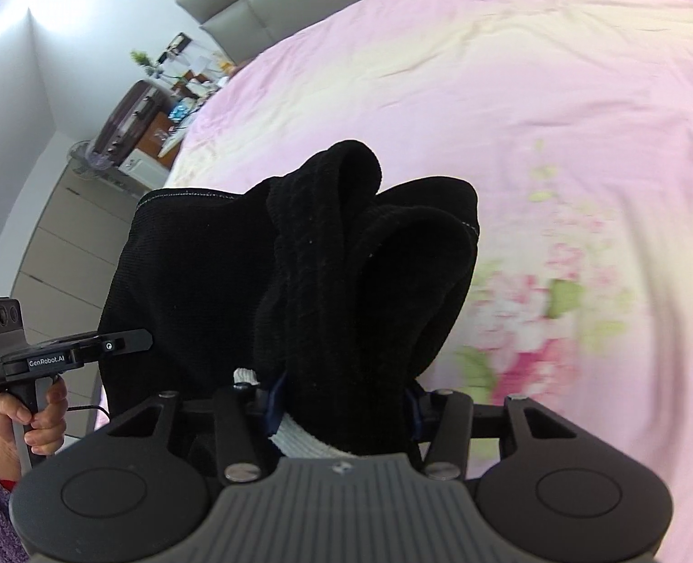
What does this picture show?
A black gripper holds a folded piece of black fabric above a bed with a pastel floral cover.

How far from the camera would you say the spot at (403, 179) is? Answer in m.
0.395

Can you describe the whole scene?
In a bedroom, a dark gripper holds a bunched black cloth item over a bed covered in a pink and cream sheet with a floral print. At the left, a person's hand holds another handheld gripper device that also seems to be gripping the cloth. Behind them are a tiled floor, pale walls, part of a grey headboard and a cluttered area with a small plant and a dark brown case.

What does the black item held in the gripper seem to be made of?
Soft knitted or ribbed fabric

